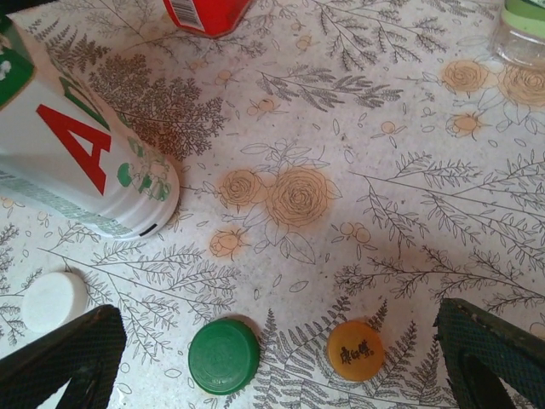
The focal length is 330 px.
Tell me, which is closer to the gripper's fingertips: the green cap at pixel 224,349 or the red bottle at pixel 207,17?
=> The green cap
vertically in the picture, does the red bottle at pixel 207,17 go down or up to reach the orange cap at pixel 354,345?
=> Down
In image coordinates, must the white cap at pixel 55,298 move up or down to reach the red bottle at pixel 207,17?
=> Up
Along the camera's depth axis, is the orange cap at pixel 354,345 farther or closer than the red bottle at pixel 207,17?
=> Closer
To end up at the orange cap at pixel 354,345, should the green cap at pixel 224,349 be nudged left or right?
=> Right
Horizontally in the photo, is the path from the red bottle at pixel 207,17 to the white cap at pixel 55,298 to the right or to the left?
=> Left
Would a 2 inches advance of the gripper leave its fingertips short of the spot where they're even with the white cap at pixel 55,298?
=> Yes
